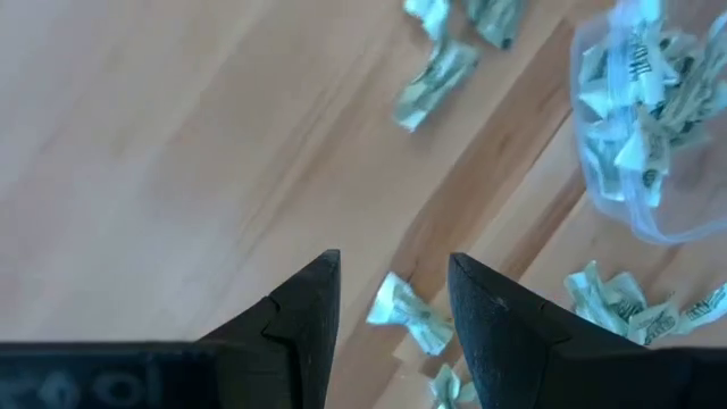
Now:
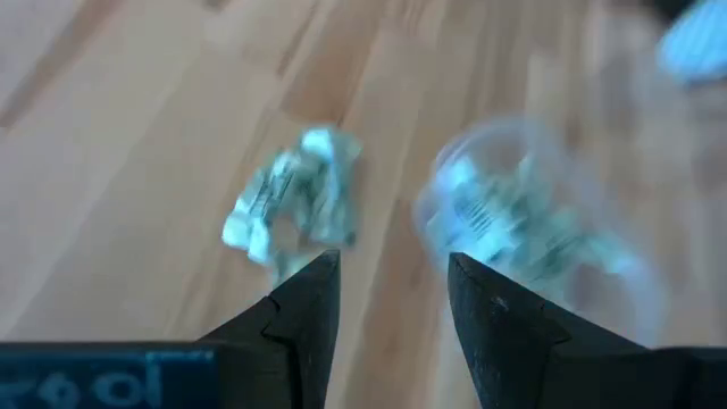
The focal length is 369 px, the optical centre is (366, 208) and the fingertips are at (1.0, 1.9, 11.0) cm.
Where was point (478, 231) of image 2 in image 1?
[636, 73]
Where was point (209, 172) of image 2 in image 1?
out of view
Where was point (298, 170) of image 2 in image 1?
out of view
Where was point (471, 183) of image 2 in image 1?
[653, 24]
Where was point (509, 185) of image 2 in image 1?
[689, 42]
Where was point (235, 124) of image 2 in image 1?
out of view
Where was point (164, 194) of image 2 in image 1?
out of view
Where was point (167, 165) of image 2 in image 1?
out of view
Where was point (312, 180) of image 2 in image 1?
out of view
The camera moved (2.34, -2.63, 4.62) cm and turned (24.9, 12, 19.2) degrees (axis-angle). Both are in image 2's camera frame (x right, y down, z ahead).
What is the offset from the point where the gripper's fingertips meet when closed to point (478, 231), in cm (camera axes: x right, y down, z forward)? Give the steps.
Match in image 1: (636, 73)
Lens distortion: small
Corrected for the turn = (636, 73) rotated by (-24.9, -12, -19.2) degrees = (492, 188)
Parallax in y = 188 − 231 = -43 px
Pixels from centre = 188 − 208 = -20 px
Depth = (focal length × move down − pixels from centre × move ahead) / parallax = (369 × (-2.63) − (-20) × 4.62) / (-43) = (-970.47 − (-92.4)) / (-43) = -878.07 / (-43) = 20.4 cm
Right of the camera = (x − centre x) × depth / focal length = (478 − 366) × 20.4 / 369 = 6.2 cm
Down from the camera = (y − centre y) × depth / focal length = (231 − 208) × 20.4 / 369 = 1.3 cm
Offset = (right, down, depth) − fingertips = (6.2, 1.3, 20.4) − (1.0, 1.9, 11.0) = (5.2, -0.6, 9.4) cm
Between the fingers? no
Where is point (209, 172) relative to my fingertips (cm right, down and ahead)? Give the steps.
Match in image 1: out of view, so can't triangulate
Depth ≈ 18.3 cm
Right of the camera = (x − centre x) × depth / focal length = (209 − 366) × 18.3 / 369 = -7.8 cm
Down from the camera = (y − centre y) × depth / focal length = (172 − 208) × 18.3 / 369 = -1.8 cm
Offset = (right, down, depth) − fingertips = (-7.8, -1.8, 18.3) − (1.0, 1.9, 11.0) = (-8.8, -3.7, 7.3) cm
Between the fingers? no
